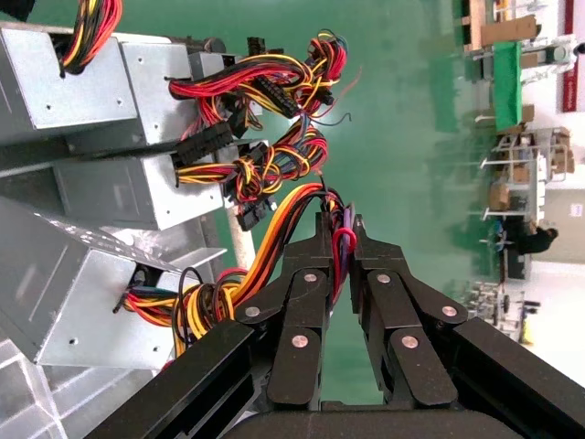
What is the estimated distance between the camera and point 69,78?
0.969ft

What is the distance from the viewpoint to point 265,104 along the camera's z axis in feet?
1.27

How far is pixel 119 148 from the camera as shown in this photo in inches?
14.87

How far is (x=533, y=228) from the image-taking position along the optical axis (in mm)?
5018

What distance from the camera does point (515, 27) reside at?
425.5 centimetres

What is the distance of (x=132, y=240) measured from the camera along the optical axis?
1.597 feet

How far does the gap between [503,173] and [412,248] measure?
2.38m

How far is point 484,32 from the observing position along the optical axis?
4366 mm

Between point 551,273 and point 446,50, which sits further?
point 551,273

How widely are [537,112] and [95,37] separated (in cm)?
616.6

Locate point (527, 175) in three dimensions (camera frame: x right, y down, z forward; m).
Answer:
(3.003, -0.566, 4.907)

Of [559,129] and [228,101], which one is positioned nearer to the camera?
[228,101]

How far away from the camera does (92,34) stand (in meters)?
0.29

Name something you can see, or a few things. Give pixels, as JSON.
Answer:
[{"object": "box", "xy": [61, 284]}]

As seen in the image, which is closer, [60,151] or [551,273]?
[60,151]

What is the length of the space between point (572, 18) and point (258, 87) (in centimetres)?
609.5

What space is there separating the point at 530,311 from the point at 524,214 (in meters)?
1.23

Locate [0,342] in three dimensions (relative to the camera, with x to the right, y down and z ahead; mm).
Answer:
(-278, 117, 391)
